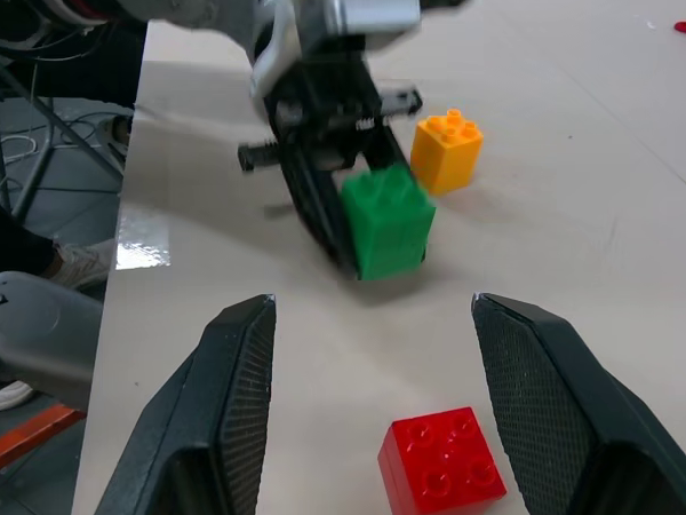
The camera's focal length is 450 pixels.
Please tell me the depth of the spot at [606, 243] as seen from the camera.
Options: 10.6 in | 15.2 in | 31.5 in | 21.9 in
10.6 in
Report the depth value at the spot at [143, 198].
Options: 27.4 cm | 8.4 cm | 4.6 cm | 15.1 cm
27.4 cm
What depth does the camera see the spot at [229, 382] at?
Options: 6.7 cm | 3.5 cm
6.7 cm
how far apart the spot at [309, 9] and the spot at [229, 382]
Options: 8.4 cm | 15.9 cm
15.9 cm
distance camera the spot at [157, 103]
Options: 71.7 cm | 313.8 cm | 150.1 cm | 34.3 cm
34.3 cm
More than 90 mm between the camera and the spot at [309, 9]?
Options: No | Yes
Yes
